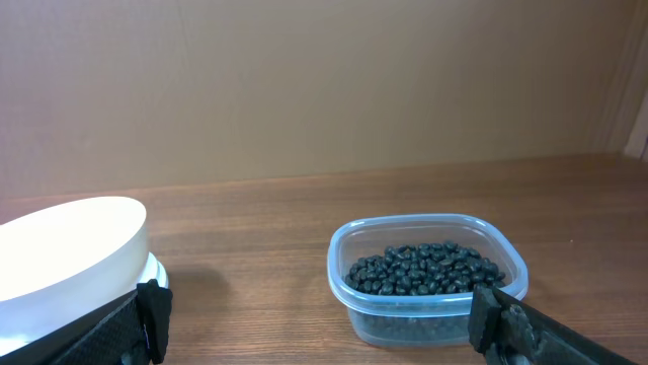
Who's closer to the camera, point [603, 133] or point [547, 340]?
Point [547, 340]
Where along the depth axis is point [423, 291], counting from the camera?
About 11 inches
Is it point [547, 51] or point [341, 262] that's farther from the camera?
Point [547, 51]
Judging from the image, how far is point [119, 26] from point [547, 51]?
About 27 inches
